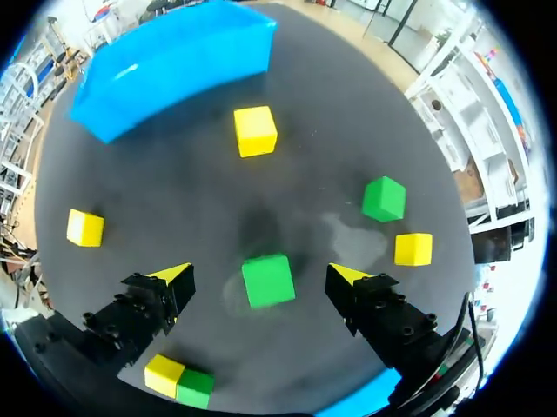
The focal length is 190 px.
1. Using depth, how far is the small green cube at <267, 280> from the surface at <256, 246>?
I get 4.0 cm.
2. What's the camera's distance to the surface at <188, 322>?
Estimated at 11.9 cm.
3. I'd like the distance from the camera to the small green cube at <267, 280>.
It's about 10.2 cm away.
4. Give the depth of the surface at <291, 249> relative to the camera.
Around 13.9 cm.
